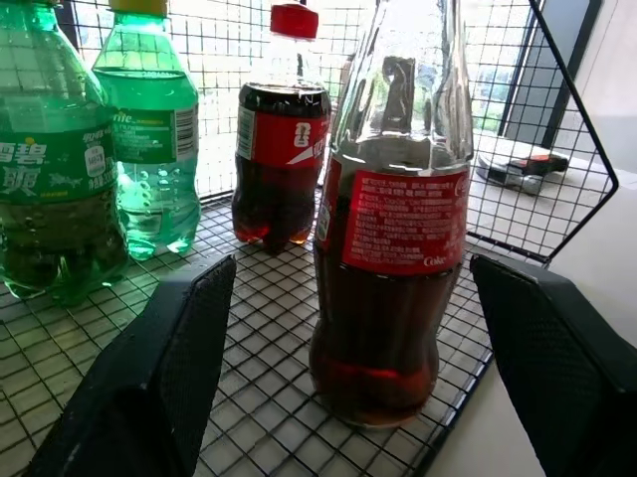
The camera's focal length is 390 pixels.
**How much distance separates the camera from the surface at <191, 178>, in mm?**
about 252 millimeters

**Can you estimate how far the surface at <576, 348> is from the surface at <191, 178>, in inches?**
about 9.2 inches

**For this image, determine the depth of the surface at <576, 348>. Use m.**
about 0.063 meters

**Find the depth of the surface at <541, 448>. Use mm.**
about 69 millimeters

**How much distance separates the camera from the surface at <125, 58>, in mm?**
about 207 millimeters

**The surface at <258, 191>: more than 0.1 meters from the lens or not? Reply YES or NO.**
YES

